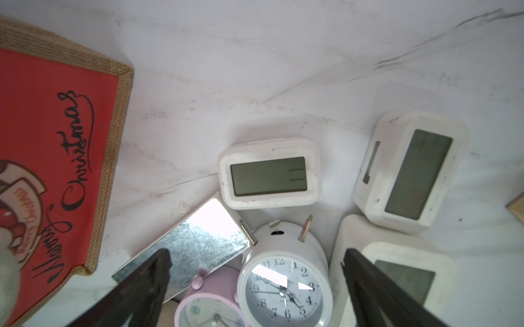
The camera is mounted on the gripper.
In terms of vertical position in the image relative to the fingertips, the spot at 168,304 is further down.
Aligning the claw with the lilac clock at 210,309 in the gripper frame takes 5 cm to the left and 14 cm down.
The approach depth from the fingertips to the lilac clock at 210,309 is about 5 cm.
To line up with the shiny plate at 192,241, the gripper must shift left.
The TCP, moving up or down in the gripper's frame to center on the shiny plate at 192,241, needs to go 7 cm down.
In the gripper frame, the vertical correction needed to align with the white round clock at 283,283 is 8 cm down.
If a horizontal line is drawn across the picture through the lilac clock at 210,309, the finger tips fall above it.
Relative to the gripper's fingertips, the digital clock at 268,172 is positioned 1 cm to the right, 1 cm up and 7 cm forward.
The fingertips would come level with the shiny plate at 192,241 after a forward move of 7 cm.
